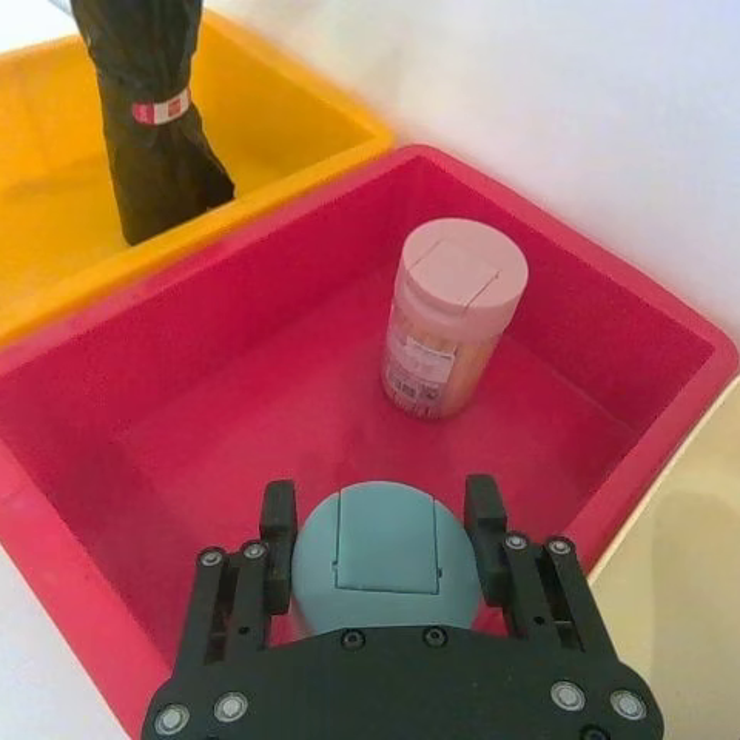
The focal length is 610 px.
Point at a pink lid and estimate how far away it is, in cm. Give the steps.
Position in the image: (449, 316)
Endpoints: (401, 257), (518, 299)
Size in the image = √((518 − 401)² + (299 − 257)²) = 124 px
Real size ≈ 4.6 cm
Depth = focal length × real size ÷ size in the image = 610 × 4.6 ÷ 124 = 22.6 cm
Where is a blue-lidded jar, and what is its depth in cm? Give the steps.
Position in the image: (386, 543)
Endpoints: (294, 560), (474, 552)
Size in the image = √((474 − 294)² + (560 − 552)²) = 180 px
Real size ≈ 4.4 cm
Depth = focal length × real size ÷ size in the image = 610 × 4.4 ÷ 180 = 14.9 cm
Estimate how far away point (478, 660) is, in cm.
9.9
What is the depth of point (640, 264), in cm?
27.9
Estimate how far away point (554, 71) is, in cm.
25.9
